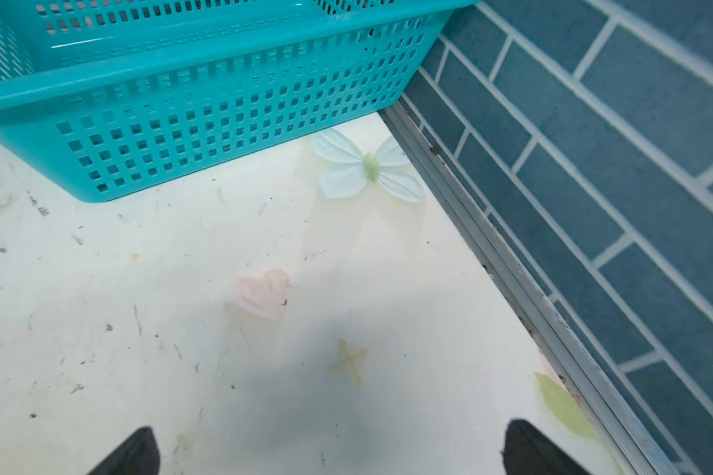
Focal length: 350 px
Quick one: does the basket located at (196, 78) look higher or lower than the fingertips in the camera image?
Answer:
Higher
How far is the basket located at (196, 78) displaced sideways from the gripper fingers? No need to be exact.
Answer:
Left by 70 mm
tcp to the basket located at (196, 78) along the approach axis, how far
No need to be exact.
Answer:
146 mm
